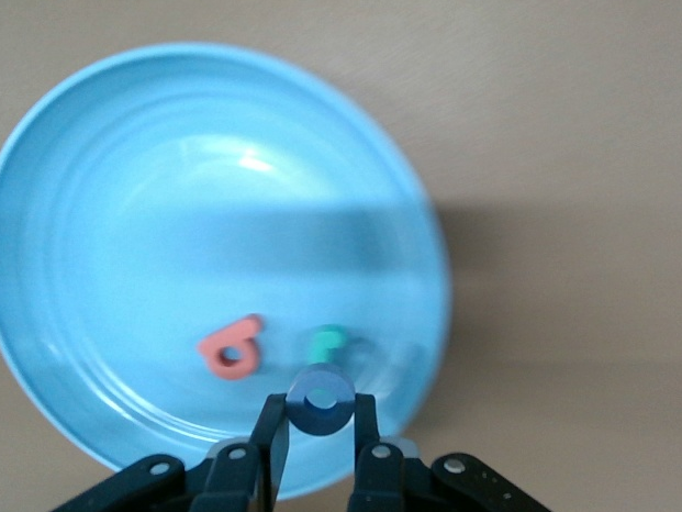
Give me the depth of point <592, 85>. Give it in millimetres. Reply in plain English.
From the viewpoint of this photo, point <592, 85> is 165 millimetres away.
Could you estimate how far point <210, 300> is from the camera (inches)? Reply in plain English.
From the viewpoint of this photo, point <210, 300> is 7.5 inches away.
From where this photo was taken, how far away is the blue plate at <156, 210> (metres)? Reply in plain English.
The blue plate at <156, 210> appears at a camera distance of 0.186 metres.
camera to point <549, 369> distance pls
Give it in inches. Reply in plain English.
From the viewpoint of this photo, point <549, 369> is 7.5 inches away.
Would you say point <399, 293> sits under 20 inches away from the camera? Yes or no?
yes
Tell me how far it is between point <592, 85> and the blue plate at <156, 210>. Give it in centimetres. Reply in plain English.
Point <592, 85> and the blue plate at <156, 210> are 18.6 centimetres apart.
